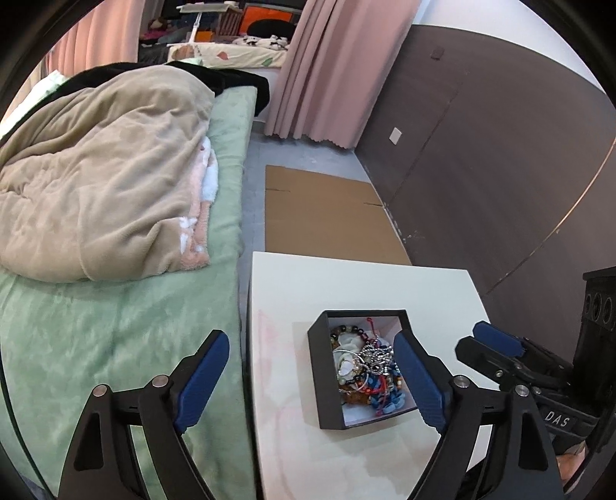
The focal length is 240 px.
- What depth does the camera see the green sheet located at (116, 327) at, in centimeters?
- roughly 19.8 cm
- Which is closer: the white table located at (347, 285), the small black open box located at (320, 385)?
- the small black open box
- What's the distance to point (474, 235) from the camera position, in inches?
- roughly 29.1 in
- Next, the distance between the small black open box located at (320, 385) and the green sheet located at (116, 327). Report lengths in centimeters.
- roughly 23.9 cm
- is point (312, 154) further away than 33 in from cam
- yes
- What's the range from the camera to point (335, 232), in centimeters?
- roughly 106.9 cm
